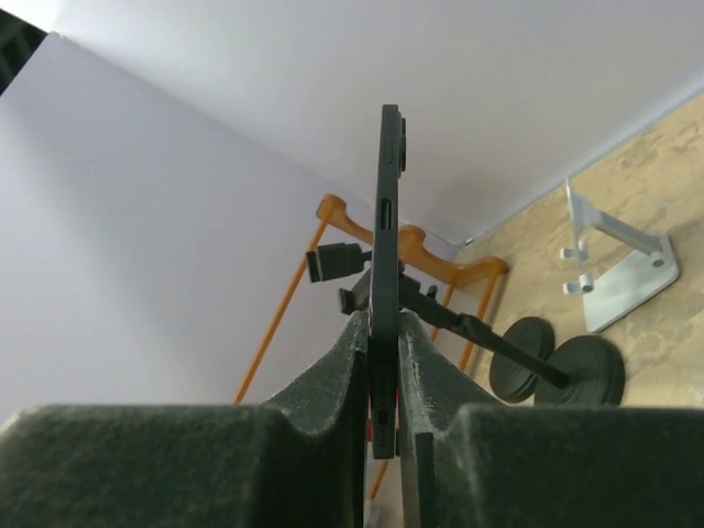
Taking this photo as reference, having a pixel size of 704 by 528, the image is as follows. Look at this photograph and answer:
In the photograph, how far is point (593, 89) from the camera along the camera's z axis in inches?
22.63

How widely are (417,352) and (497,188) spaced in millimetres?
767

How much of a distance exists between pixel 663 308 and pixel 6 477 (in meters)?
0.48

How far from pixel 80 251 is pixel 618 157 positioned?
2.826 feet

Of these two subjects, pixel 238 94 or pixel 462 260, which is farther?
pixel 462 260

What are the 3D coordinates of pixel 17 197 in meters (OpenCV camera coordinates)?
(-0.570, -0.113, 0.857)

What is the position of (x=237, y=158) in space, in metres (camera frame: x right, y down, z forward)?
(-0.228, -0.210, 0.980)

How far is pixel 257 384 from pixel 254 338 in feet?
0.27

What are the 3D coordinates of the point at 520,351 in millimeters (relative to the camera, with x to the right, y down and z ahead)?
(161, 83, 441)

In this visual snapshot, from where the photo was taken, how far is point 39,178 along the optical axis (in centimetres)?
87.5

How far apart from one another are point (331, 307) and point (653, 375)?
2.087ft

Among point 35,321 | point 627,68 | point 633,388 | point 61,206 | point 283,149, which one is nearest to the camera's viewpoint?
point 633,388

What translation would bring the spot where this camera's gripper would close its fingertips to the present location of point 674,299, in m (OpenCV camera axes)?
(0.272, 0.014, 0.245)

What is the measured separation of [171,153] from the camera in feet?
3.11

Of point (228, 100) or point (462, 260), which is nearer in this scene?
point (228, 100)

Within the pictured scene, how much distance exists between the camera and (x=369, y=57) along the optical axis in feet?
2.24

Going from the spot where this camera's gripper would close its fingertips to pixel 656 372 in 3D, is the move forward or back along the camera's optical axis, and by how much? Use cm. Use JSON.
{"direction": "forward", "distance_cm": 22.9}

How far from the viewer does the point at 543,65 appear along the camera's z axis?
1.887ft

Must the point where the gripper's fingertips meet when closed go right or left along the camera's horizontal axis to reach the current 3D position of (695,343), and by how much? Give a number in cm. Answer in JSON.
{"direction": "right", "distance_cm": 26.1}

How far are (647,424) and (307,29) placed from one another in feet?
2.43

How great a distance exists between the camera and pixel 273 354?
0.89 metres

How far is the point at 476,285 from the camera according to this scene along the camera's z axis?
0.81m

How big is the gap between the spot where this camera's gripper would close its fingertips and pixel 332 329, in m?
0.79

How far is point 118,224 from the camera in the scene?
88.7cm

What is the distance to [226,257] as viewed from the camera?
92.0cm

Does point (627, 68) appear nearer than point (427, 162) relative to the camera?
Yes

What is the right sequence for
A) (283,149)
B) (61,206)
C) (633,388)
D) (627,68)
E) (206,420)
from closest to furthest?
(206,420)
(633,388)
(627,68)
(61,206)
(283,149)
